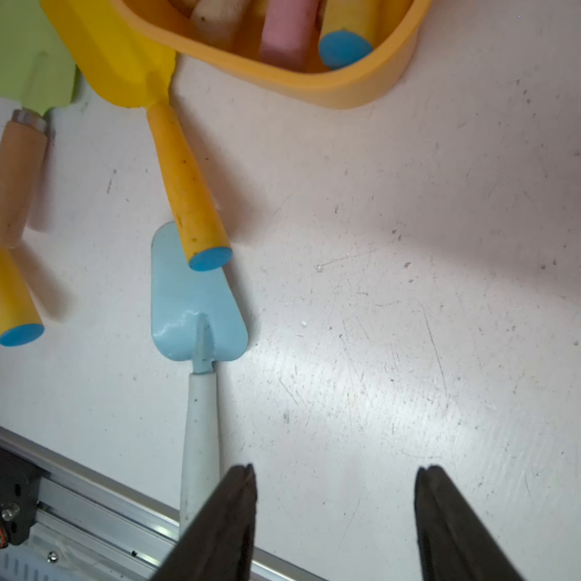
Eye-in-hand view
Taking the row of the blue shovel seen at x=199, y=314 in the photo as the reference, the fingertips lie below it.
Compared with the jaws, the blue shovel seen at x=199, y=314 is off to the left.
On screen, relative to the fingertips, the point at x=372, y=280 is higher.
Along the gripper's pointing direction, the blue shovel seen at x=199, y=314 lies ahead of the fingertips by 140 mm.
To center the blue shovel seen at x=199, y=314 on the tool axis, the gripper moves 99 mm left and 31 mm down.
